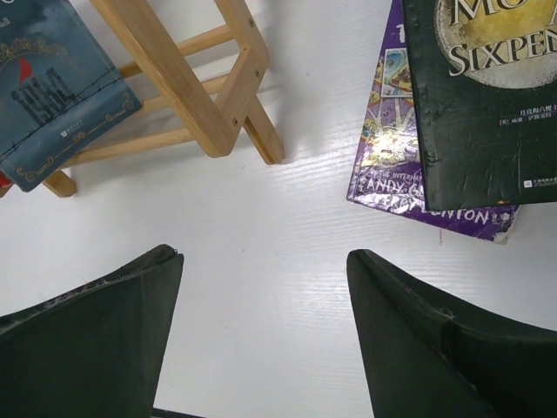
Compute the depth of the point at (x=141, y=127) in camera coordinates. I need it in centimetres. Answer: The point at (x=141, y=127) sits about 46.5 cm away.
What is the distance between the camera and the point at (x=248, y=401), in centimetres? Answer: 44.4 cm or so.
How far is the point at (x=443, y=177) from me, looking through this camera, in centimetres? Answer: 28.2 cm or so.
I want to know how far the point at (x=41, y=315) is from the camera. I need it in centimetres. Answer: 7.5 cm.
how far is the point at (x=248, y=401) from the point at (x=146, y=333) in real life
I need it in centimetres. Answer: My estimate is 38.7 cm.
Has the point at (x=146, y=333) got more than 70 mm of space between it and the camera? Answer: yes
